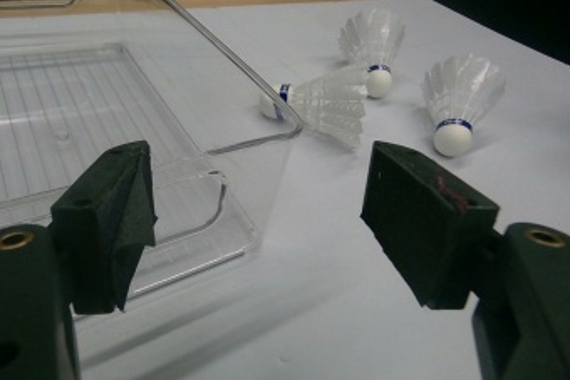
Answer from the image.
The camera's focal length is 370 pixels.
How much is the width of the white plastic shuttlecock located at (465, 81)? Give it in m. 0.053 meters.
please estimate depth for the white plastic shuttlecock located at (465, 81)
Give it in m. 0.284 meters.
